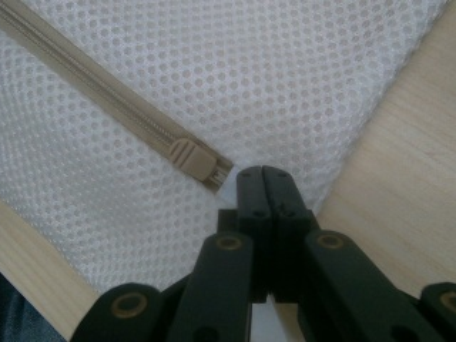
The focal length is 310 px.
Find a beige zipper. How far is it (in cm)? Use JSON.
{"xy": [194, 158], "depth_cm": 10.0}
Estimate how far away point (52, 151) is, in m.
0.129
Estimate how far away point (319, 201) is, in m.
0.099
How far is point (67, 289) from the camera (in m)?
0.131
